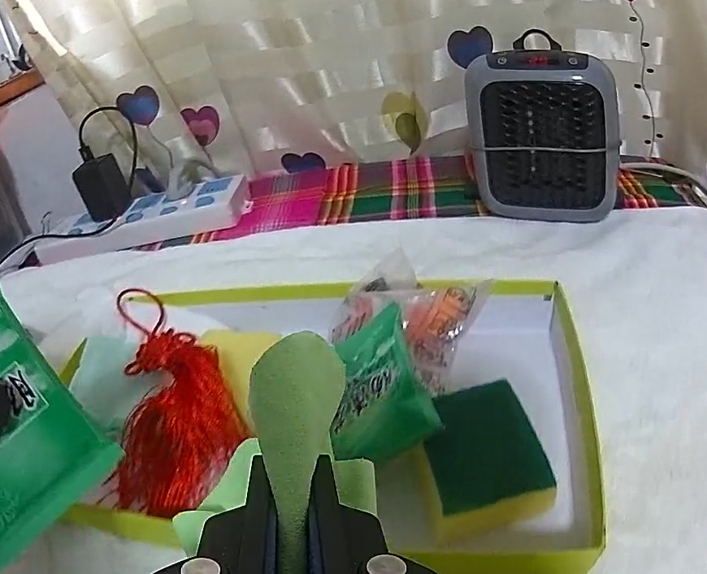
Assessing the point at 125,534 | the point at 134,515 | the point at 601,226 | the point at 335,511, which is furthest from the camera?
the point at 601,226

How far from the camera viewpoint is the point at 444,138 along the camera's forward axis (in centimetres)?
50.0

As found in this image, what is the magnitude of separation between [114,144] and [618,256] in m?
0.501

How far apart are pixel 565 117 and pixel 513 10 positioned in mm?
148

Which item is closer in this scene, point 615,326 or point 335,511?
point 335,511

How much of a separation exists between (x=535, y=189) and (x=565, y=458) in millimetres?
227

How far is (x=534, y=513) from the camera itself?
173mm

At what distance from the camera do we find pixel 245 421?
0.210 m

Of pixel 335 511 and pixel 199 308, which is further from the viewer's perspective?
pixel 199 308

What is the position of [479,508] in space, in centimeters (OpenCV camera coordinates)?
(4.8, 7.9, 16.6)

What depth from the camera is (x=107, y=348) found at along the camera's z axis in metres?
0.268

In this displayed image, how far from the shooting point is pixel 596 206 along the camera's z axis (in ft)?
1.158

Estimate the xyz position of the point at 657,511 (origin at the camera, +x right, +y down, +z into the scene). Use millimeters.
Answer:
(137, 91, 173)

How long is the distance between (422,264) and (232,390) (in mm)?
182

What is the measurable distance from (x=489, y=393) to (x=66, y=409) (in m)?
0.165

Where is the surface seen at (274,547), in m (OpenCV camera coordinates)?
(-0.013, 0.046, 0.080)

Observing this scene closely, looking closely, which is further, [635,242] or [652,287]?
[635,242]

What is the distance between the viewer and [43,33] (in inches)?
16.60

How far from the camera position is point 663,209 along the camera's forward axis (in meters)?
0.373

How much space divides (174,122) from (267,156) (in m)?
0.111

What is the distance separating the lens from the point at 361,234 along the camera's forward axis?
402 millimetres

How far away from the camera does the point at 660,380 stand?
0.229 meters

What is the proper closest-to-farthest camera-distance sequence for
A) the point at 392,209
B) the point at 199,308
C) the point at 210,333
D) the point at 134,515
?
the point at 134,515
the point at 210,333
the point at 199,308
the point at 392,209
